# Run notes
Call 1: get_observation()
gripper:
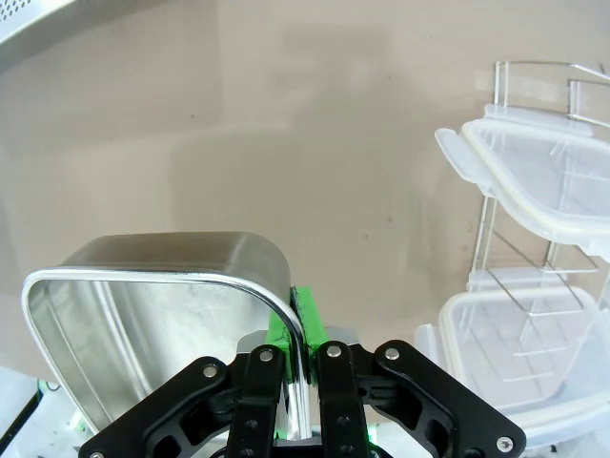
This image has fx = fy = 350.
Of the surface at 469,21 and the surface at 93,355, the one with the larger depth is the surface at 469,21.
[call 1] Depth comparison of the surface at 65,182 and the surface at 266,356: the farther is the surface at 65,182.
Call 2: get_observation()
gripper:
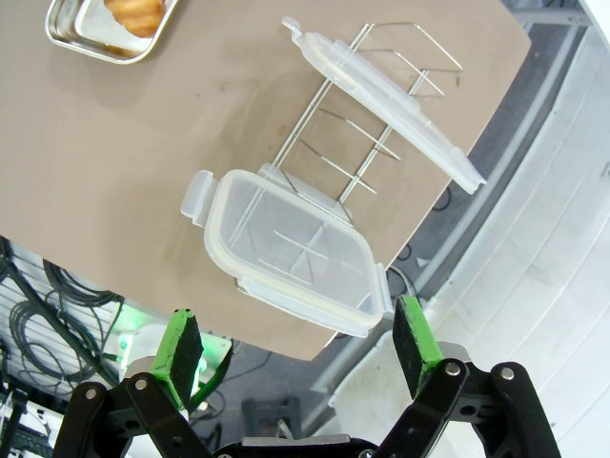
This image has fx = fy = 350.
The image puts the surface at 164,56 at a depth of 30.9 cm.
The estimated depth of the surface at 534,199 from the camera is 136.4 cm.
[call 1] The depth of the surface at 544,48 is 23.2 cm.
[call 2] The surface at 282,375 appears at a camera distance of 170.7 cm.
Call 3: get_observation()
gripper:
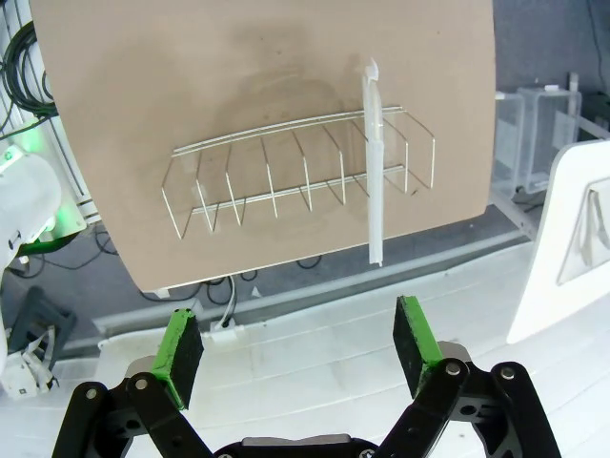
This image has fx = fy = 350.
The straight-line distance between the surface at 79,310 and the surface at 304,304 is 129.3 cm.
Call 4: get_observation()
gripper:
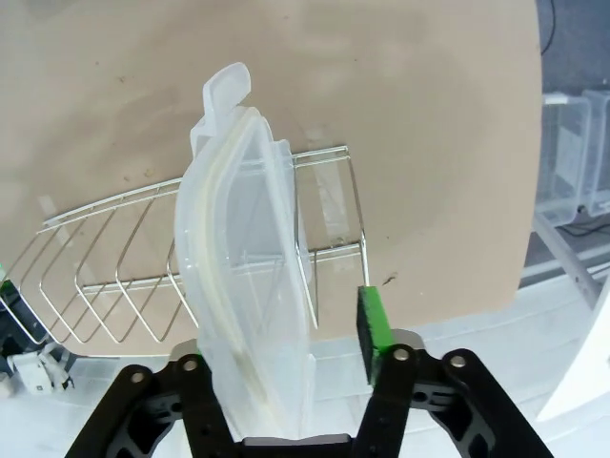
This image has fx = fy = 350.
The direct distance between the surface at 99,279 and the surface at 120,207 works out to 10.4 cm.
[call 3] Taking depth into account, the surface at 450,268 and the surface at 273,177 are 166.8 cm apart.
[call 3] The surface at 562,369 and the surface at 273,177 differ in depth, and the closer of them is the surface at 273,177.
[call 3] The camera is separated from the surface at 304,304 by 185.1 cm.
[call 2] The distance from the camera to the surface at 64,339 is 54.7 cm.
